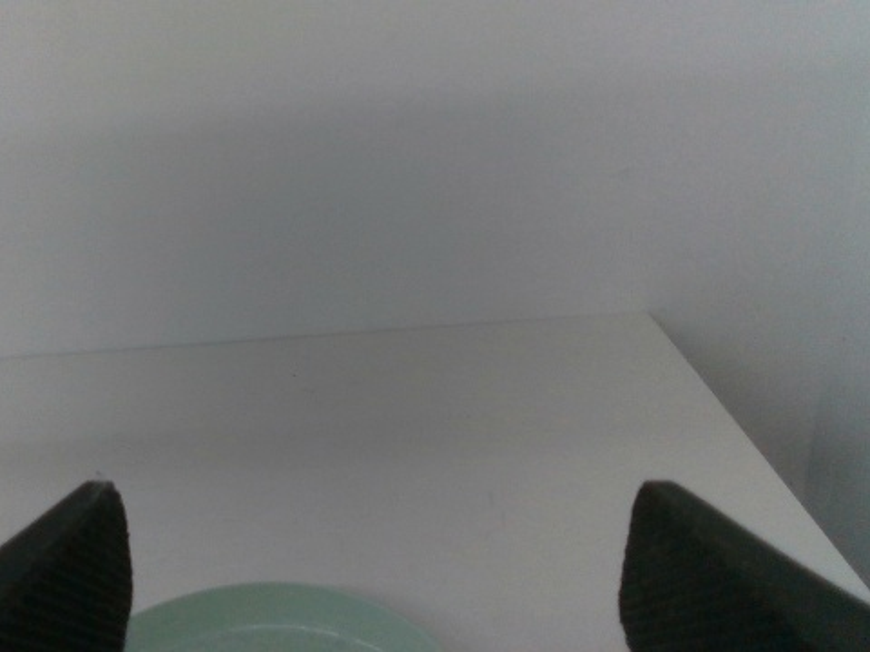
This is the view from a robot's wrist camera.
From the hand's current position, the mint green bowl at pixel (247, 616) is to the left.
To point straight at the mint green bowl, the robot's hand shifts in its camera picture down.
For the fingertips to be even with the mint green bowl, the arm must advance 0.193 m.
